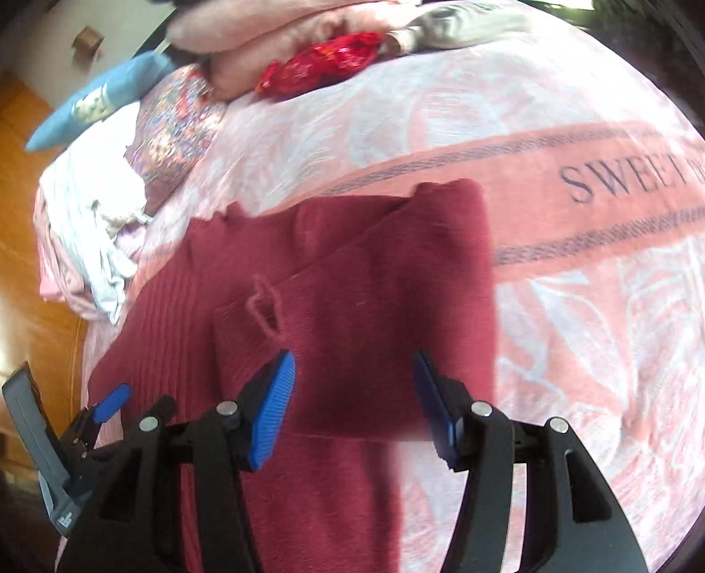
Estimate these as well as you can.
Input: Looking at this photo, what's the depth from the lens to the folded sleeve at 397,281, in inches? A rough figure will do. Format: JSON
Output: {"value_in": 7}
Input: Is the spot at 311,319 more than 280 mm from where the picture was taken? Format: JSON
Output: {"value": false}
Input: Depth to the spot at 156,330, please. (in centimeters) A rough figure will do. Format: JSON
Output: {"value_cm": 33}
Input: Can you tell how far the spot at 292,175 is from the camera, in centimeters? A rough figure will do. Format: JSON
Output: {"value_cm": 32}
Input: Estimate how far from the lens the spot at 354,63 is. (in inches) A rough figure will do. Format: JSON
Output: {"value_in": 14}
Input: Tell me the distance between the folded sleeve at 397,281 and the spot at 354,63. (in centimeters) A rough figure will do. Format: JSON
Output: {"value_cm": 42}
